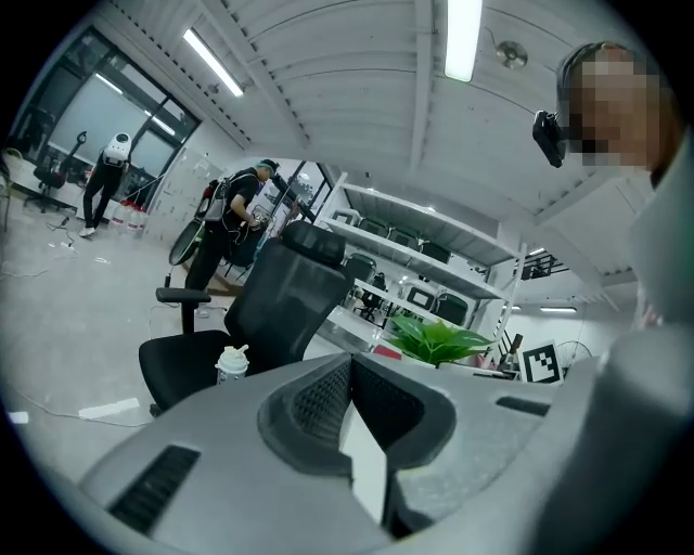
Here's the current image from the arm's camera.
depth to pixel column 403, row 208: 146.8 centimetres.
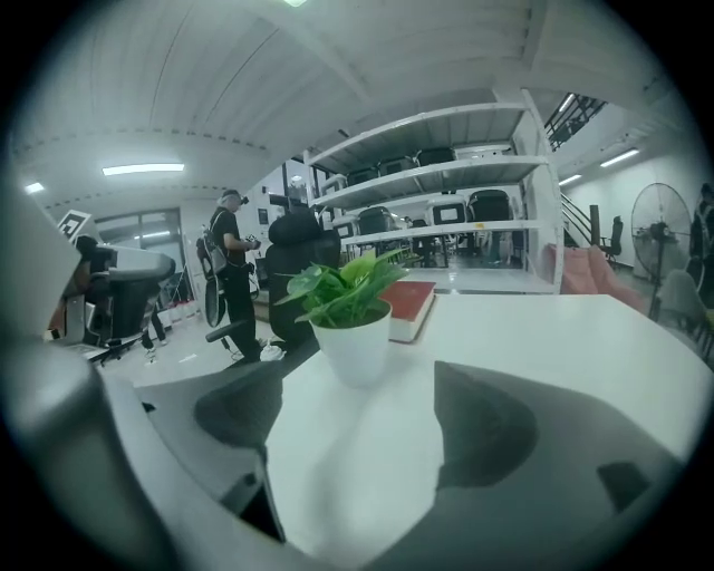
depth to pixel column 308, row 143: 207.5 centimetres.
